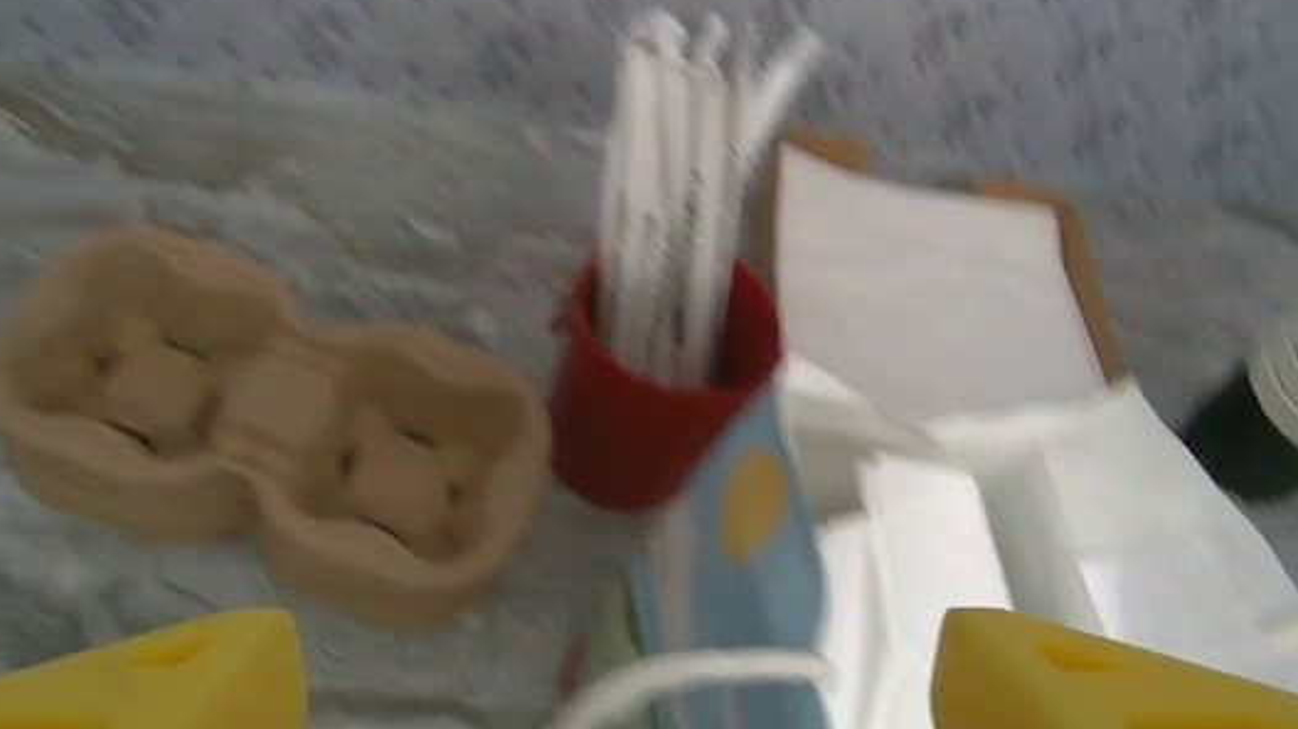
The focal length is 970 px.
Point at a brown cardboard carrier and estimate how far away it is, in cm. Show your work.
Pixel: (166, 397)
Edges: (3, 328), (531, 520)
Size in pixels = sqrt((531 - 3)**2 + (520 - 328)**2) = 562 px
Physical size ~ 21.3 cm
Depth = focal length * physical size / size in pixels = 970 * 21.3 / 562 = 36.8 cm
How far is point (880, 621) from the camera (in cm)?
20.7
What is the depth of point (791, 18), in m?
0.637
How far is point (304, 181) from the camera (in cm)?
58.9
